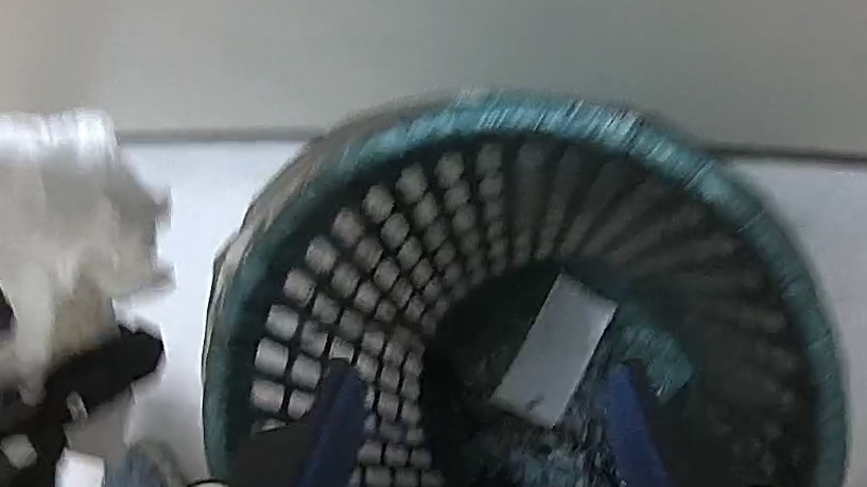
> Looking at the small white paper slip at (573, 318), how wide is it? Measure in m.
about 0.052 m
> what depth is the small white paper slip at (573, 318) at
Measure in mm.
about 480 mm
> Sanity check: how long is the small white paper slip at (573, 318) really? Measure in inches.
about 4.2 in
